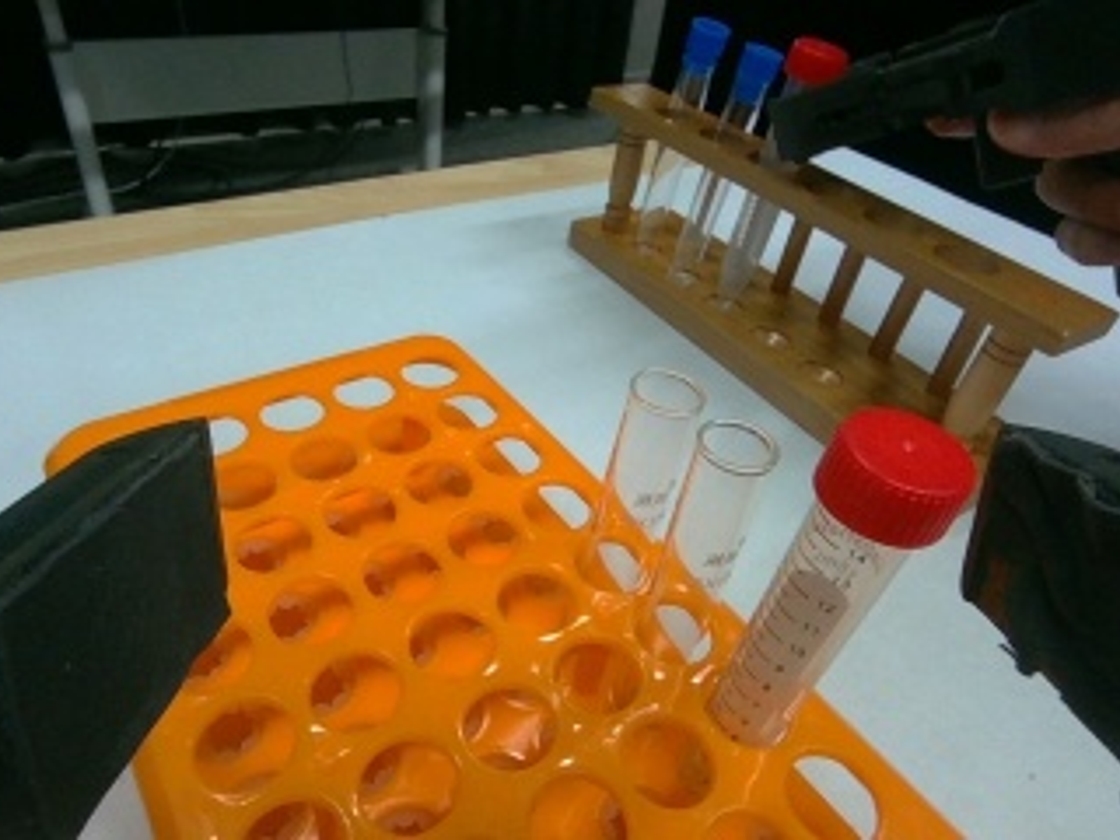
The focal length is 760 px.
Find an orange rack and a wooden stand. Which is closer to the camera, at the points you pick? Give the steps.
Orange rack: at (425, 694), depth ~ 15.3 cm
Wooden stand: at (824, 369), depth ~ 32.8 cm
Comparison: 15.3 < 32.8
Closer to the camera: orange rack
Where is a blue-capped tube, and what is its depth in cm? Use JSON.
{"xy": [708, 33], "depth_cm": 31.9}
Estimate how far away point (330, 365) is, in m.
0.23
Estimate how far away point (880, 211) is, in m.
0.29
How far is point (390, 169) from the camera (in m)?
2.04
